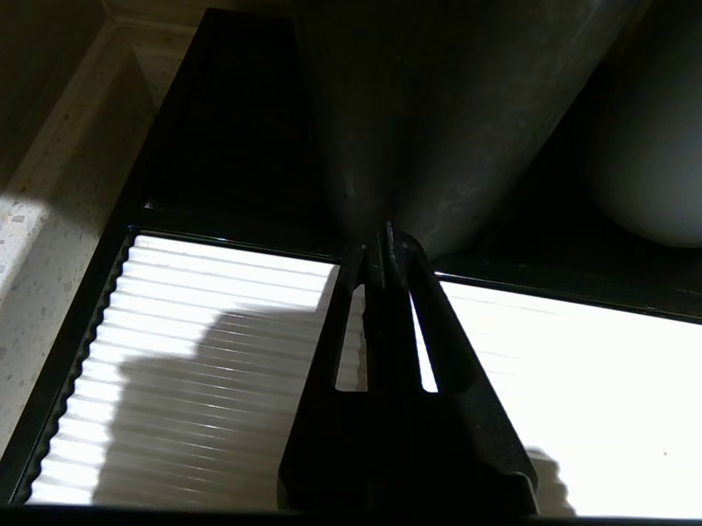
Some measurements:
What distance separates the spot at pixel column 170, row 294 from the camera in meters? 0.138m
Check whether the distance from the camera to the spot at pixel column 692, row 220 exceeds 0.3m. No
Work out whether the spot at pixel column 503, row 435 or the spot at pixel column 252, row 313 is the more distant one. The spot at pixel column 252, row 313
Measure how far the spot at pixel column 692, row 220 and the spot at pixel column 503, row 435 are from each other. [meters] 0.115m
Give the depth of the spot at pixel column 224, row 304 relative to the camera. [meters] 0.138m
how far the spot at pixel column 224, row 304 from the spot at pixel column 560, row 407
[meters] 0.099m
